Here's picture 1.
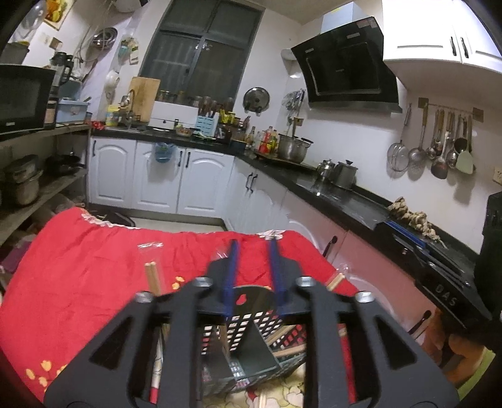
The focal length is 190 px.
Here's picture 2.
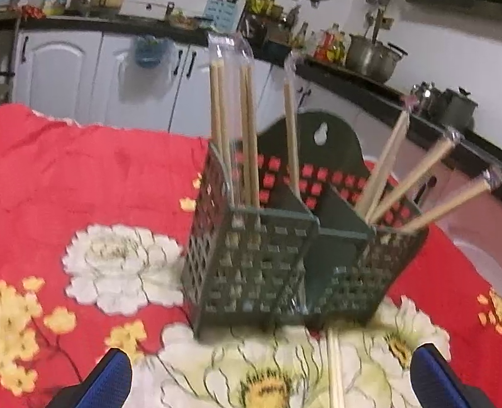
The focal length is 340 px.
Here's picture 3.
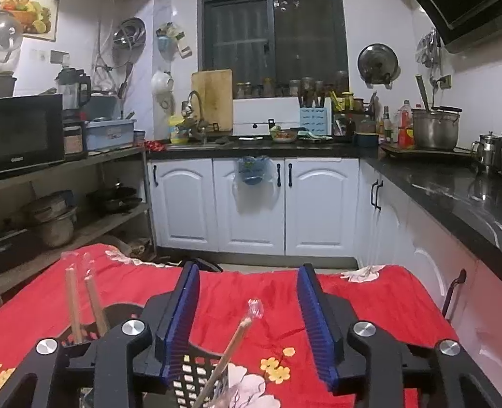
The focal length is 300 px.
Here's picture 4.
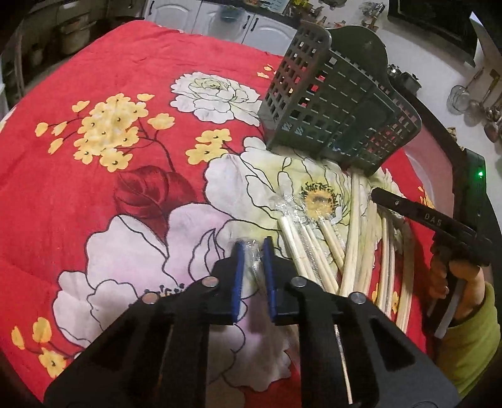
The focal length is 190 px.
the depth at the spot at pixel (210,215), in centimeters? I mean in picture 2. 22
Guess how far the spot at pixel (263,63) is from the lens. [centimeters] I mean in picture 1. 183
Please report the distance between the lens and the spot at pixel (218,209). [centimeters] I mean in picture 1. 172
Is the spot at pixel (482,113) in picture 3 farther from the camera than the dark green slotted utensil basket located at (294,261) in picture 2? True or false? True.
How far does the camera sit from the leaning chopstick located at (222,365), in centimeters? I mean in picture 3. 20
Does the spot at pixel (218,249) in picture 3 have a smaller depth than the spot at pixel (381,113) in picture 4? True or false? False.
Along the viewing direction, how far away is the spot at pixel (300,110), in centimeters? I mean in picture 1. 175
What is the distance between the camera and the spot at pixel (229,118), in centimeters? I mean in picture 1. 188
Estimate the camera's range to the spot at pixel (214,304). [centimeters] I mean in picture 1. 7
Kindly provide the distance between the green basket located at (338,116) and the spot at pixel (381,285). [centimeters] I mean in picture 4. 16
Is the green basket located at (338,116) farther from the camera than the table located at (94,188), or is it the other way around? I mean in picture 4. green basket
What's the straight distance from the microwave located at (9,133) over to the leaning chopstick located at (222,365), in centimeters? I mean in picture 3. 104
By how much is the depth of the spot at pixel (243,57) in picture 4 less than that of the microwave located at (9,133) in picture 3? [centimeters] 44
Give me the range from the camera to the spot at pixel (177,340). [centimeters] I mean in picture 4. 5
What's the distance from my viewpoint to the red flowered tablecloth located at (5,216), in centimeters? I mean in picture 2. 27
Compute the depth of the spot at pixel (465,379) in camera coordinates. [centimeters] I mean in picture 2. 26
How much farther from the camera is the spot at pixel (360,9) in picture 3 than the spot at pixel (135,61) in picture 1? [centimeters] 39
